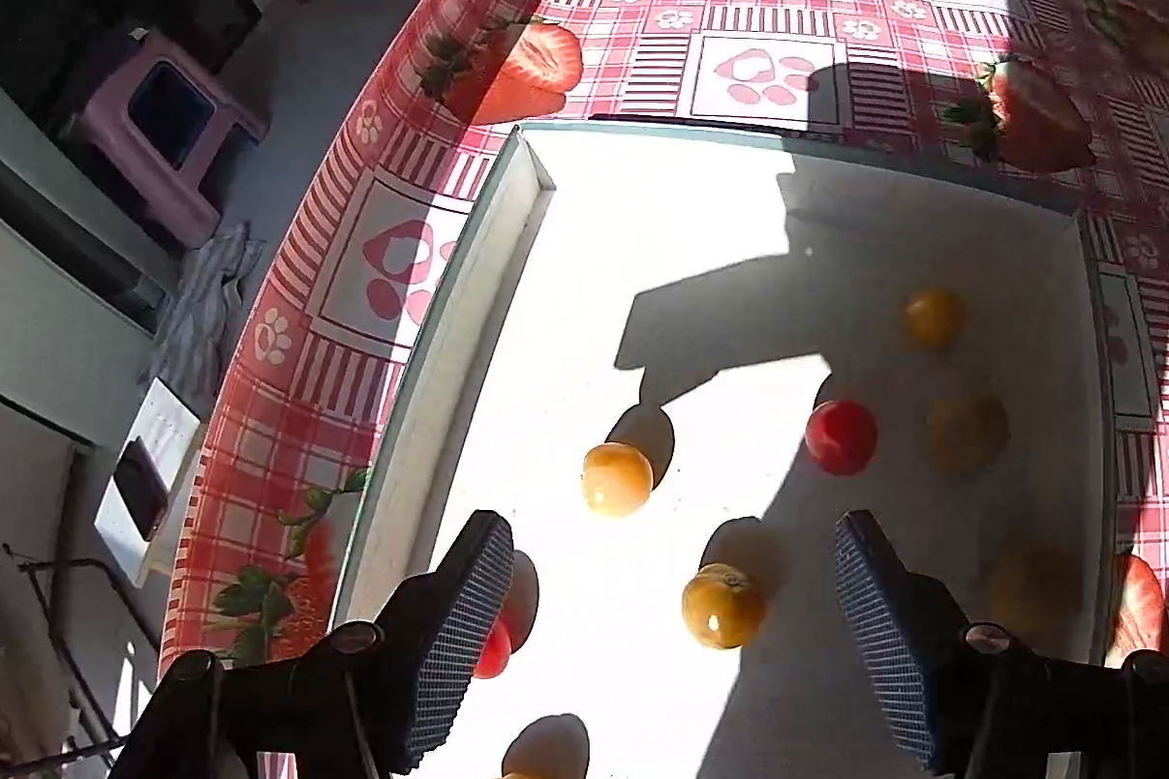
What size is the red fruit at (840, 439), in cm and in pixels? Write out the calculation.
True span: about 2.1 cm
Endpoints: (835, 475), (846, 400)
Span in the image = sqrt((846 - 835)^2 + (475 - 400)^2) = 76 px
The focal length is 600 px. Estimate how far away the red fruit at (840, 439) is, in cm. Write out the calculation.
Depth = focal length * true span / span in the image = 600 * 2.1 / 76 = 16.6 cm
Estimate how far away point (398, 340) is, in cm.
20.0
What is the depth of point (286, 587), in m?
0.157
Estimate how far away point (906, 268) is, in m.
0.196
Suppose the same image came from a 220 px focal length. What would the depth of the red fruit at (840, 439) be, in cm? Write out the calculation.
Depth = focal length * true span / span in the image = 220 * 2.1 / 76 = 6.1 cm
